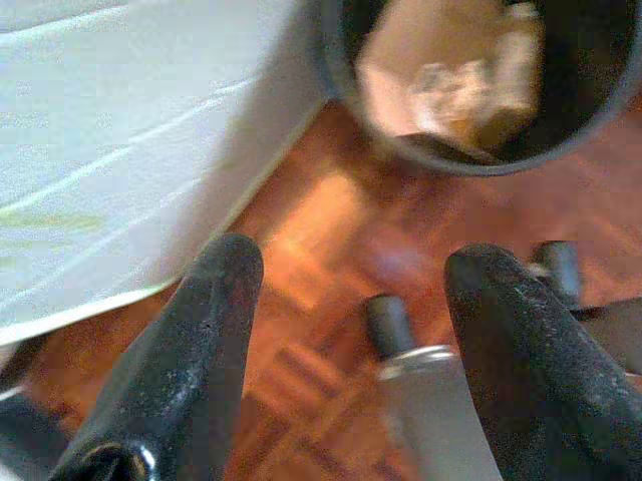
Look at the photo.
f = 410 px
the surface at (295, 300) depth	27.4 in
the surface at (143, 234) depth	18.5 in
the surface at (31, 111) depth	9.0 in
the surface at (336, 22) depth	15.0 in
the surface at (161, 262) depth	22.6 in
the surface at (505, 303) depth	2.9 in
